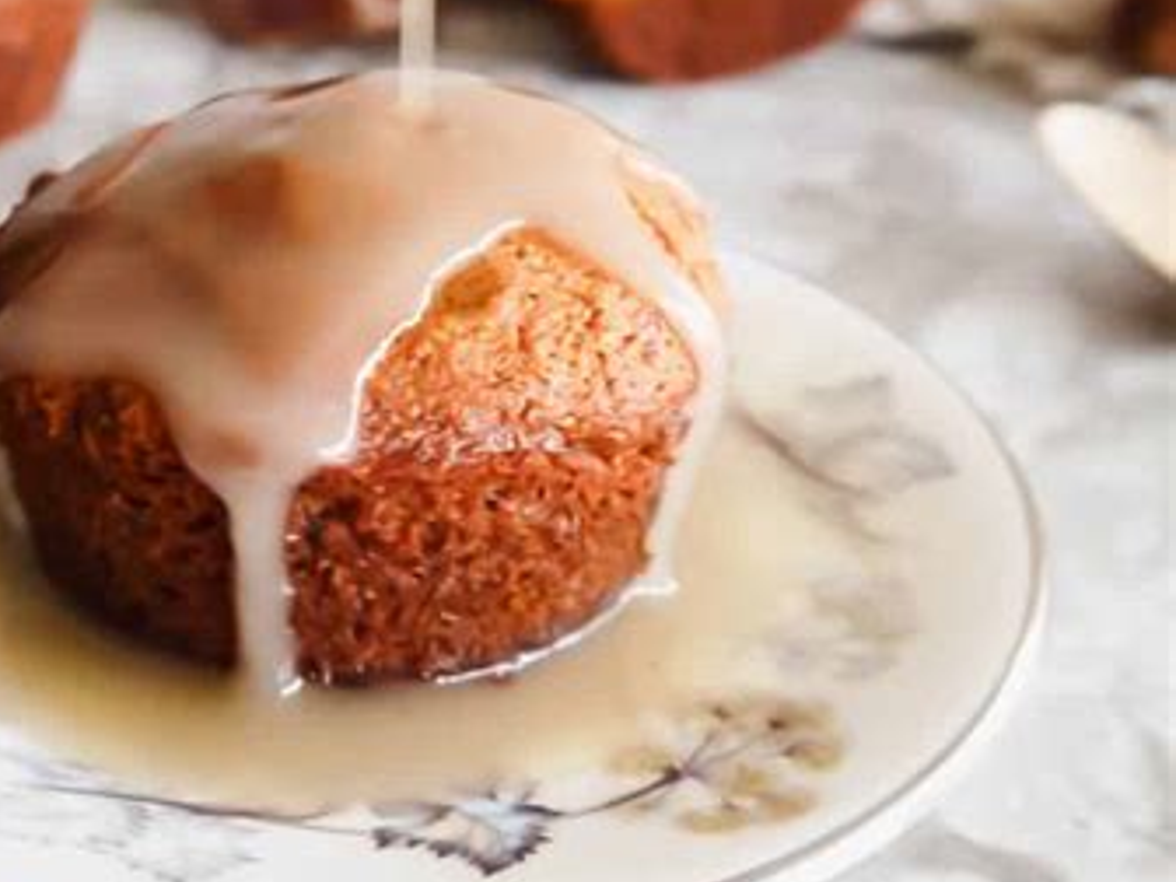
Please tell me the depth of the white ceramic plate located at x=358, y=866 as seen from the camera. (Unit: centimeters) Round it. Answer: around 43 cm
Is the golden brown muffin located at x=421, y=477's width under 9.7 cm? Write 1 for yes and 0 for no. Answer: 1
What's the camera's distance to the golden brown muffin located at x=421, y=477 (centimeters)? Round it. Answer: around 46 cm
